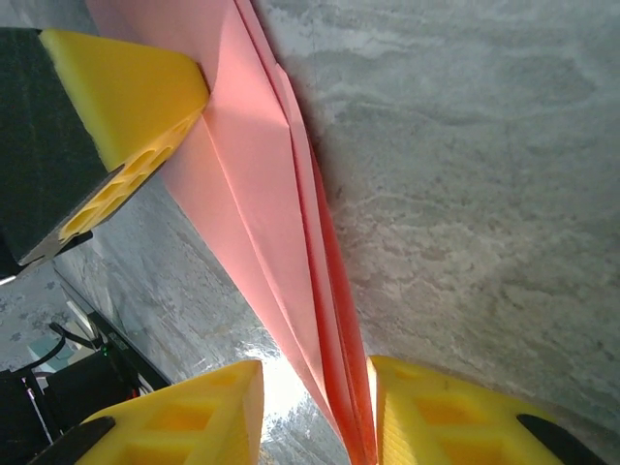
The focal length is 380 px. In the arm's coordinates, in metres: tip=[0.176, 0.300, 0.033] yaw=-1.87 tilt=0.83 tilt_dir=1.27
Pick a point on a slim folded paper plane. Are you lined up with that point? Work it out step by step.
Slim folded paper plane: at (263, 194)
Spot straight below the gripper: (341, 357)
Error right in the picture ≈ -0.036 m
Error up in the picture ≈ 0.036 m
Picture right, in the arm's axes = (cos(yaw), sin(yaw)) = (cos(-1.87), sin(-1.87)) = (-0.295, -0.956)
Picture up, in the arm's axes = (-sin(yaw), cos(yaw)) = (0.956, -0.295)
Move = error right * picture right + error up * picture up = -0.036 * (-0.295, -0.956) + 0.036 * (0.956, -0.295) = (0.045, 0.024) m
Goal = tip + move = (0.176, 0.300) + (0.045, 0.024) = (0.221, 0.324) m
Distance to move = sqrt(0.045^2 + 0.024^2) = 0.051 m
Lined up (within 0.02 m)? 0.051 >= 0.02, so no
